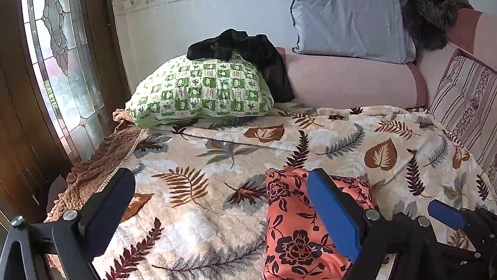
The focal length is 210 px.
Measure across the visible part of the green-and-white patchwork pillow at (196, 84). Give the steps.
Actual size ≈ 22.0 cm
Opposite edges: (194, 60), (200, 117)
Size in pixels = √((200 - 194)² + (117 - 60)²) = 57 px
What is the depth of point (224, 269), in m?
0.307
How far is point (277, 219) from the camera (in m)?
0.332
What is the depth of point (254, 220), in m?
0.405
